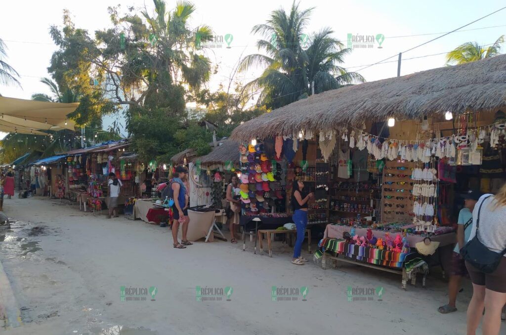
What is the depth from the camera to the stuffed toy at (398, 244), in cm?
575.0
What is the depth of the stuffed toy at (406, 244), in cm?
566.6
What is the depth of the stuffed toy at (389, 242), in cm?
586.1
